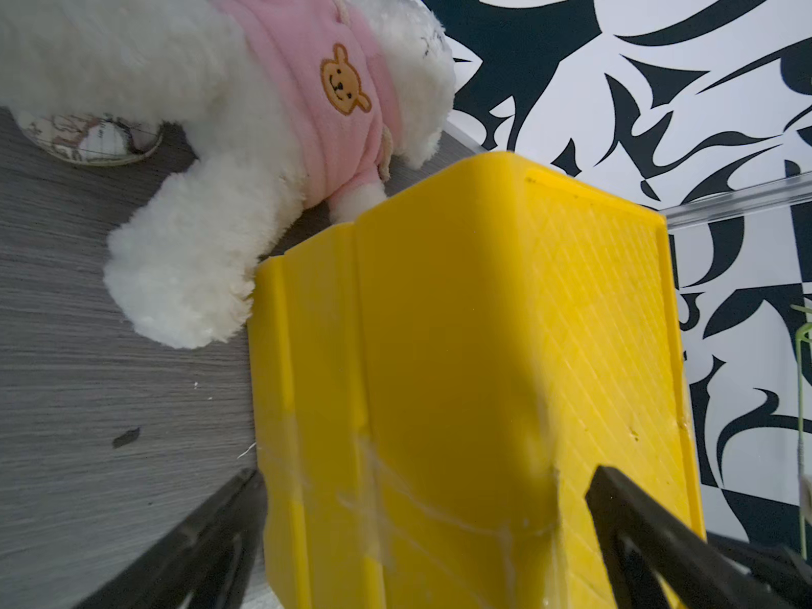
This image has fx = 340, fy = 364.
### On which side, left or right, of the fingers is the white plush toy?
Left.

### What's the along-axis gap between the gripper tips and the white plush toy, in centimeters?
17.5 cm.

### Up-down offset from the TCP line to the white plush toy, per the wrist camera, in centimeters?
9.8 cm up.

